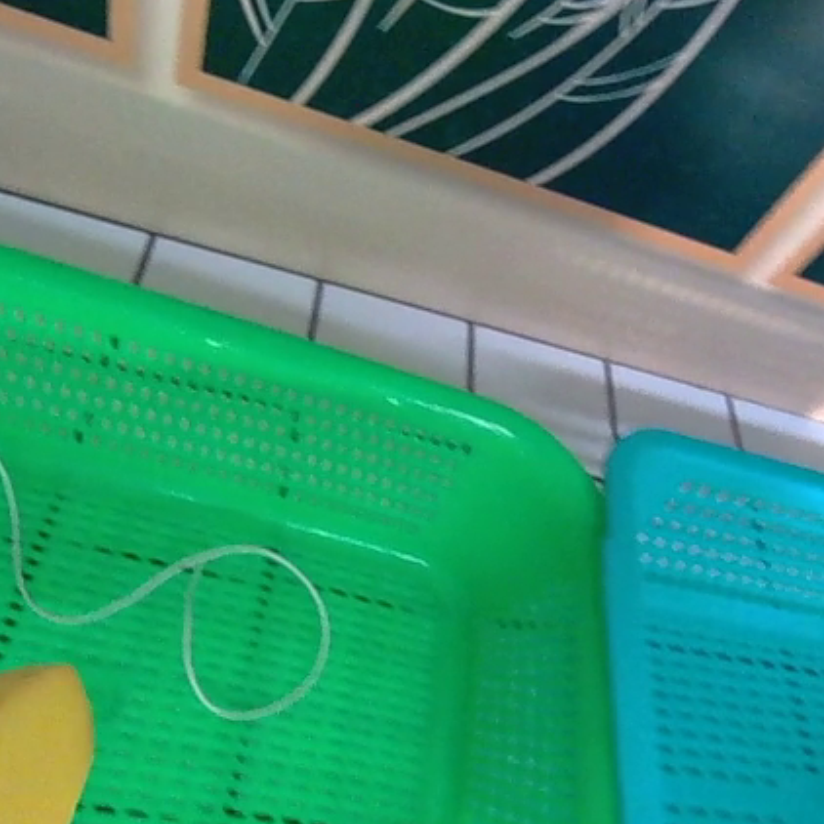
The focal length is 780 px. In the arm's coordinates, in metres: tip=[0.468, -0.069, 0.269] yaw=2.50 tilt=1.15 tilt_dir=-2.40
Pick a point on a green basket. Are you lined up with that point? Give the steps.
Green basket: at (159, 428)
Going straight down, the gripper lands: below the image
Gap right in the image ≈ -0.057 m
Gap up in the image ≈ 0.172 m
Image right, in the arm's axes = (cos(yaw), sin(yaw)) = (cos(2.50), sin(2.50)) = (-0.801, 0.598)
Image up, in the arm's axes = (-sin(yaw), cos(yaw)) = (-0.598, -0.801)
Move = gap right * image right + gap up * image up = -0.057 * (-0.801, 0.598) + 0.172 * (-0.598, -0.801) = (-0.057, -0.172) m
Target = tip + move = (0.468, -0.069) + (-0.057, -0.172) = (0.411, -0.241) m
Length of the move = sqrt((-0.057)^2 + (-0.172)^2) = 0.181 m
Lined up (within 0.02 m)? 0.181 >= 0.02, so no
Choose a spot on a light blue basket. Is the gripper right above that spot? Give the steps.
Light blue basket: at (766, 580)
Going straight down, the gripper lands: below the image
Gap right in the image ≈ 0.266 m
Gap up in the image ≈ 0.160 m
Image right, in the arm's axes = (cos(yaw), sin(yaw)) = (cos(2.50), sin(2.50)) = (-0.801, 0.598)
Image up, in the arm's axes = (-sin(yaw), cos(yaw)) = (-0.598, -0.801)
Move = gap right * image right + gap up * image up = 0.266 * (-0.801, 0.598) + 0.160 * (-0.598, -0.801) = (-0.309, 0.031) m
Target = tip + move = (0.468, -0.069) + (-0.309, 0.031) = (0.159, -0.038) m
Length of the move = sqrt((-0.309)^2 + 0.031^2) = 0.311 m
Lined up (within 0.02 m)? 0.311 >= 0.02, so no
